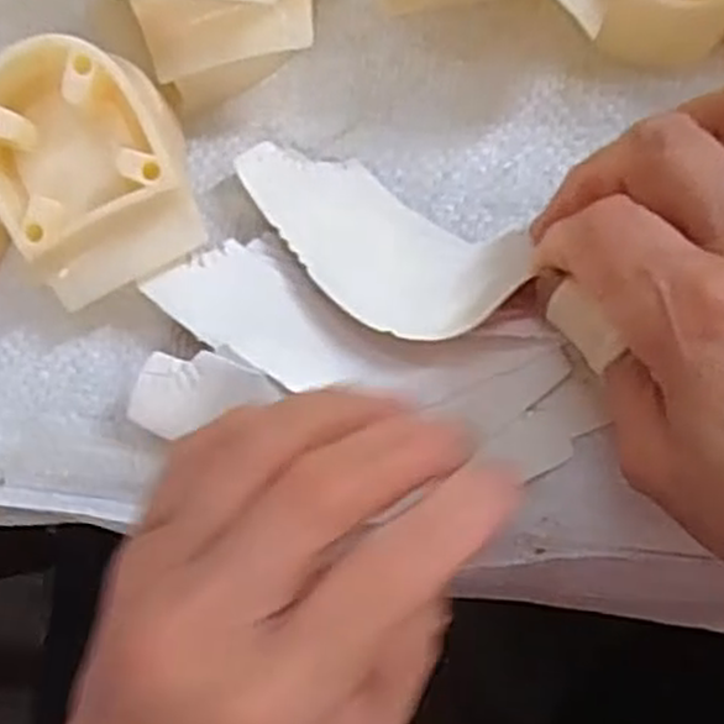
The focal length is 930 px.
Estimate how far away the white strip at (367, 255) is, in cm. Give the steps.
Opposite edges: (234, 162), (530, 280)
Physical size ≈ 8.9 cm
Apparent size = √((530 − 234)² + (280 − 162)²) = 319 px
Depth = focal length × physical size / apparent size = 930 × 8.9 / 319 = 25.9 cm
